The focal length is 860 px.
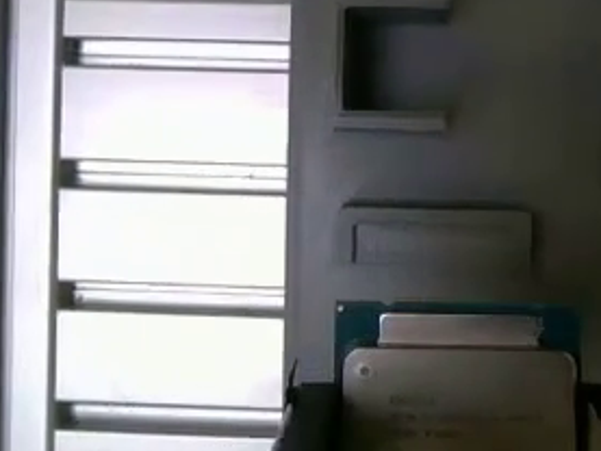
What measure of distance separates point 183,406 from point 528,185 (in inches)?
5.24

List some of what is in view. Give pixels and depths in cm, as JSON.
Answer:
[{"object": "cpu", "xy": [458, 432], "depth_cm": 15.6}]

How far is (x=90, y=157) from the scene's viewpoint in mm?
285

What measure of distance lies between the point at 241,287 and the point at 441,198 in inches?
2.80

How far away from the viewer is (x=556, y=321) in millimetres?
160

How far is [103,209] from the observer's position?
0.286m

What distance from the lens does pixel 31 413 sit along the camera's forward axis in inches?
11.65

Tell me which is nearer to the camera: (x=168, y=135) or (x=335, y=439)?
(x=335, y=439)

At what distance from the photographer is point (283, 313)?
283mm

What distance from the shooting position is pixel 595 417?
147 mm

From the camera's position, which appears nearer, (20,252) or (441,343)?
(441,343)

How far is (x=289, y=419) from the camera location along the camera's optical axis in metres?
0.149

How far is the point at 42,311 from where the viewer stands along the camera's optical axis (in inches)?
11.49

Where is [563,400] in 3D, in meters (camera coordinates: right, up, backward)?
(0.048, -0.032, -0.154)

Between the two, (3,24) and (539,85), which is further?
(3,24)

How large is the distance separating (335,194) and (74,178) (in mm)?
87

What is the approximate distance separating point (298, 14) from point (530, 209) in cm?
9.5

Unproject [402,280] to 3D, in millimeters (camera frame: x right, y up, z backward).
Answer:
(32, -17, -266)
